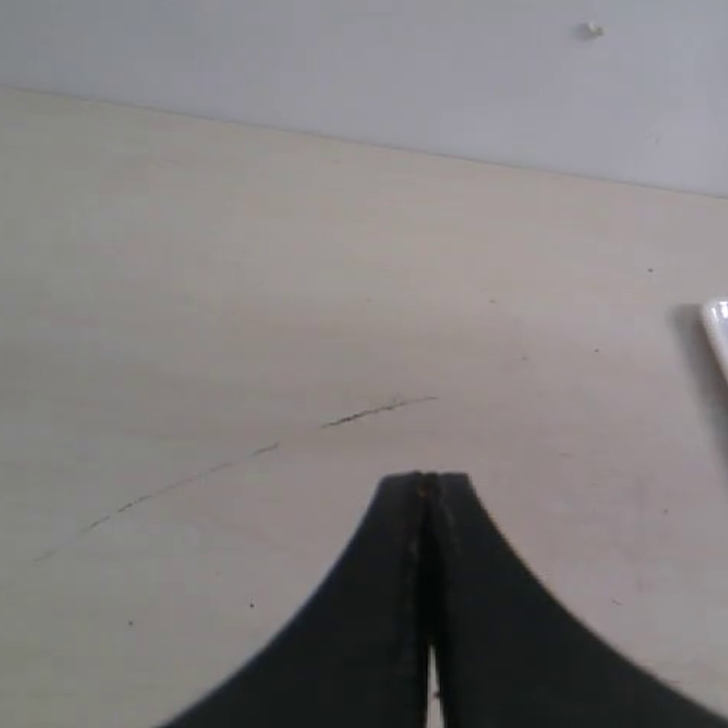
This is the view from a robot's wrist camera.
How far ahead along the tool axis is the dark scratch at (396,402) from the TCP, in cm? Around 25.4 cm forward.
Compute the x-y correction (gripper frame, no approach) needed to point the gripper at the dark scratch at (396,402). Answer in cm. Move the gripper 1.1 cm left and 10.2 cm down.
